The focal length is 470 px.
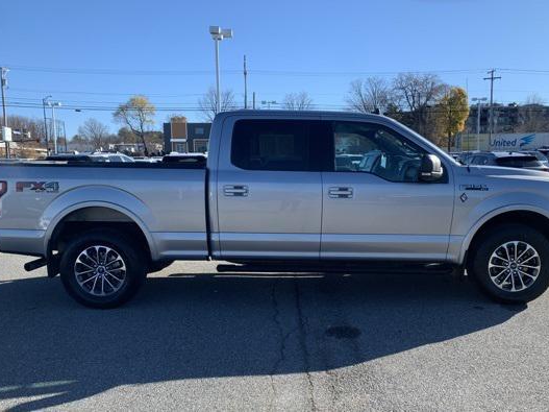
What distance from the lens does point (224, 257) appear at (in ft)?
16.9

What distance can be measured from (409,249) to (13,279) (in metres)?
5.32

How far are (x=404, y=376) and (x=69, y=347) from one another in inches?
113

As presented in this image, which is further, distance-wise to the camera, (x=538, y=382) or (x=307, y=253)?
(x=307, y=253)

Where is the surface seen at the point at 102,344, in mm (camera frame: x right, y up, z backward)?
(-1533, -1237, -4260)

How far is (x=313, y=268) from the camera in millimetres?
5023

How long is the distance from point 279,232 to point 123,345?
186cm

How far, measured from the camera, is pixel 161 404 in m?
3.25

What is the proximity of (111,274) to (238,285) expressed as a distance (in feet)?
5.25

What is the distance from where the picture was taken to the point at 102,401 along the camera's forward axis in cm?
330

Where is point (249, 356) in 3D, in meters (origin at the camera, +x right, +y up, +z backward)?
(-0.21, -1.26, -3.97)

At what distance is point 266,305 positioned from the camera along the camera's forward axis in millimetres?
5273

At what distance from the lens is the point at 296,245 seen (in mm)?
5027

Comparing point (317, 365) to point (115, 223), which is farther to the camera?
point (115, 223)

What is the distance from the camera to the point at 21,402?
3.29 meters

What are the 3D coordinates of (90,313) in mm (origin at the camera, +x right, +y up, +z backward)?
(-1964, -1144, -5090)

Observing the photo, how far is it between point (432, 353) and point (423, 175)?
69.7 inches

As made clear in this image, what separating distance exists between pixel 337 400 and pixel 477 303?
2726 millimetres

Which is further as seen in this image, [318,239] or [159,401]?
[318,239]

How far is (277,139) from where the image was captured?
5102 millimetres

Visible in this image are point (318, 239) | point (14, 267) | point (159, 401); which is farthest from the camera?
point (14, 267)

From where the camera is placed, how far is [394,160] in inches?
199

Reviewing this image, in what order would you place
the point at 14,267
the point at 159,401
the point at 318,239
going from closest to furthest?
the point at 159,401
the point at 318,239
the point at 14,267
